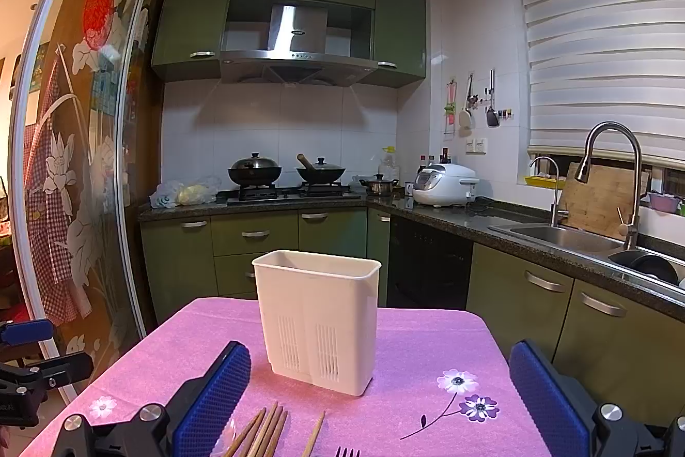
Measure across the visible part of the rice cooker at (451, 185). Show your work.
Physical size ≈ 31.9 cm
Edge pixels: (413, 185), (476, 185)
Size in the image = 476 − 413 = 63 px
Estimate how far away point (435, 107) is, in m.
1.920
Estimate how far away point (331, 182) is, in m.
1.920
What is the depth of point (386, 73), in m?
1.851
